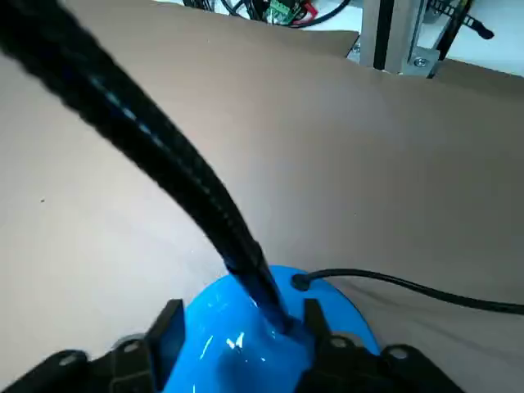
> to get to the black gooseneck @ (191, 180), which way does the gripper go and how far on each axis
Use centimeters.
left: 0.5 centimetres, then up: 6.8 centimetres, then back: 8.6 centimetres
